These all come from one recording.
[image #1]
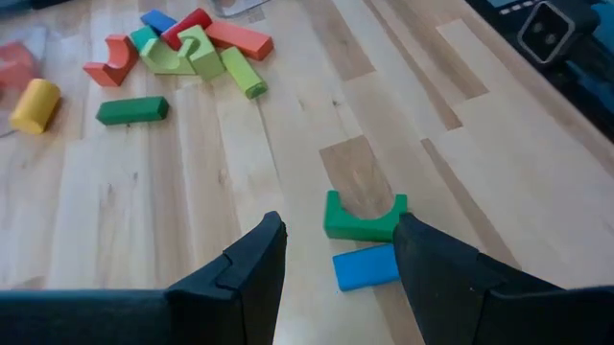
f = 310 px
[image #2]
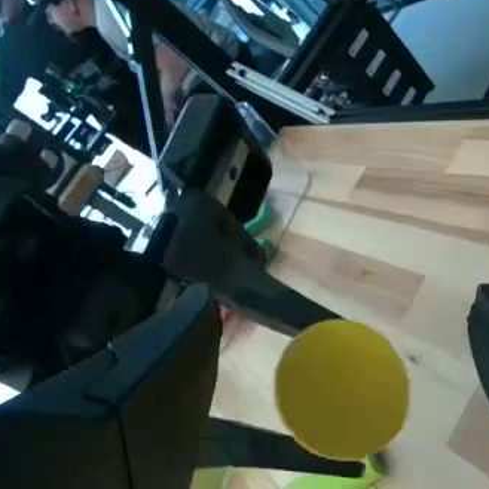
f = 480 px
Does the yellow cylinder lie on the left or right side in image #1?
left
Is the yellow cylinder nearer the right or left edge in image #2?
right
